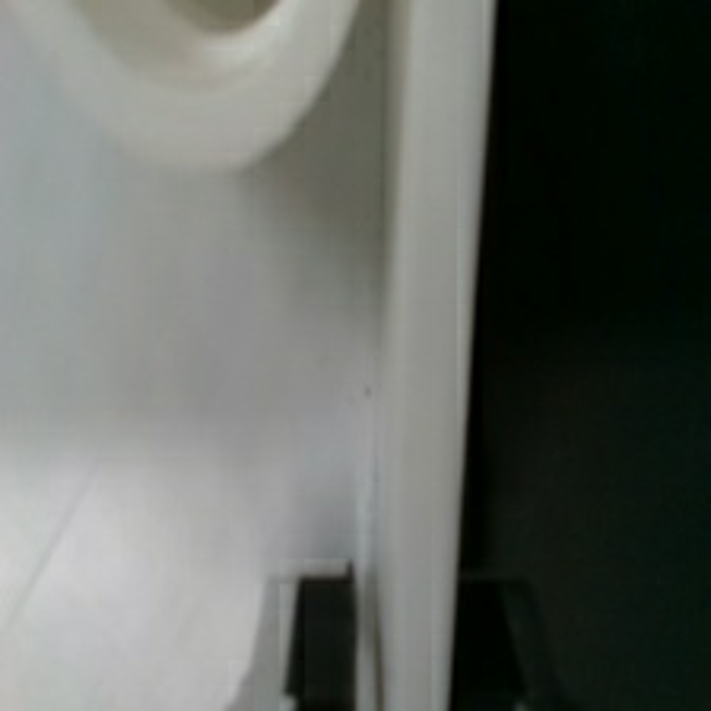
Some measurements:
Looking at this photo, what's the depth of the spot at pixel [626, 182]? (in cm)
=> ~7.7 centimeters
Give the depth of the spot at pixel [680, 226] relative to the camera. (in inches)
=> ~3.1 inches
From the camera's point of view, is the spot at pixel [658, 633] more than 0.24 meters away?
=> Nope
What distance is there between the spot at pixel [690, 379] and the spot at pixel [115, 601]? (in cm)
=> ~9.4 centimeters
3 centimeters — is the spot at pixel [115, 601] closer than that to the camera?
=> Nope
